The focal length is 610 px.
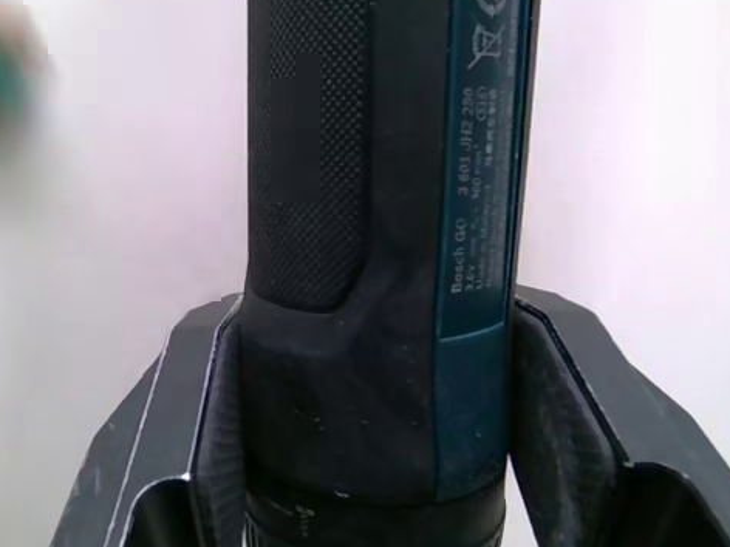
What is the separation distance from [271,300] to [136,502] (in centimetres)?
2.8

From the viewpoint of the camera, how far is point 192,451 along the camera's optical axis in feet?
0.199

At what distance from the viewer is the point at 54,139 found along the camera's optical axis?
124 millimetres

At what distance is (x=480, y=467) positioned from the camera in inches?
2.98

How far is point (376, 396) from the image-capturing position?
2.78 inches

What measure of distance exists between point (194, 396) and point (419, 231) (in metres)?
0.032

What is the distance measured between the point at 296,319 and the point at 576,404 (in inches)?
1.29

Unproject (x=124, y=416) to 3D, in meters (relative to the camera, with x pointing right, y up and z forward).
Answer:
(-0.026, -0.016, 0.065)

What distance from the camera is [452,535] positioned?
2.98 inches

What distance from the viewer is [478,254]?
0.228ft

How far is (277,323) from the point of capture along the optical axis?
2.90 inches

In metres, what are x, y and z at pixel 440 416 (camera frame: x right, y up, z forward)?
(0.009, -0.017, 0.072)

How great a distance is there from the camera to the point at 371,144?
65 millimetres

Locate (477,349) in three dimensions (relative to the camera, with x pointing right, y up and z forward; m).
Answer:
(0.013, -0.009, 0.072)

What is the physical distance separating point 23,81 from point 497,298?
11.1 centimetres

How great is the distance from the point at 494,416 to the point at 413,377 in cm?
1.4

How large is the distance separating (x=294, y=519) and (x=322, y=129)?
49 mm

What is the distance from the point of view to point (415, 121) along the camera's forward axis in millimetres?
64
